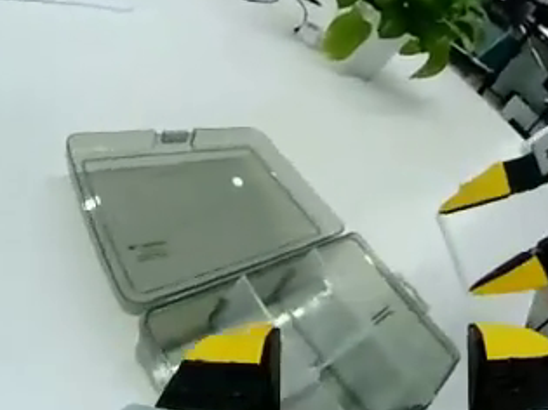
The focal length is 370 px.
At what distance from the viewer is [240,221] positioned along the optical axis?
9.17 inches

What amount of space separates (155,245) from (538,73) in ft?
17.862

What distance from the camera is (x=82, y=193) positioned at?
0.180 meters

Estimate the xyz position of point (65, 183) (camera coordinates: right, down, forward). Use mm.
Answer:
(-137, -10, 210)

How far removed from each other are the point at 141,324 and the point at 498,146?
1100 millimetres

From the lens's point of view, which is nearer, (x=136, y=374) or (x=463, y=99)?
(x=136, y=374)

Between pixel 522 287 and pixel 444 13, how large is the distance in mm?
511

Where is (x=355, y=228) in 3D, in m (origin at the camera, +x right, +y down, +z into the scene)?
(0.074, 0.022, 0.330)

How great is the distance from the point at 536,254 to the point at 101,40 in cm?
41.5

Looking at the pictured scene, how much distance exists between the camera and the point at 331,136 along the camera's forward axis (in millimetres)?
429

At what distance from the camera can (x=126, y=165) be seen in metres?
0.216

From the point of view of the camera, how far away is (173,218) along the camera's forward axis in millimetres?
208

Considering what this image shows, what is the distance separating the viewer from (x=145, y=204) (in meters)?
0.204

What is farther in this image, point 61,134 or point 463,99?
point 463,99

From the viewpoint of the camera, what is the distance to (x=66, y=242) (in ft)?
0.615

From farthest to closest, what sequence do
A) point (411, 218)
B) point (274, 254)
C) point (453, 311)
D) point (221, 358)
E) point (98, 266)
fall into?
point (411, 218) > point (453, 311) > point (274, 254) > point (98, 266) > point (221, 358)

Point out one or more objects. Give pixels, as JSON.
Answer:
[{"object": "green-tinted clear plastic box", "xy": [329, 363]}, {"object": "short clear divider", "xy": [458, 256]}]

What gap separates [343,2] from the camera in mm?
535
